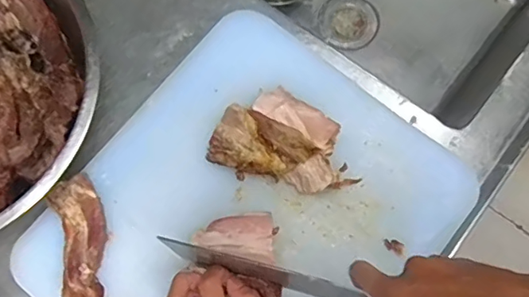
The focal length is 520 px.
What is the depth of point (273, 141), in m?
0.523
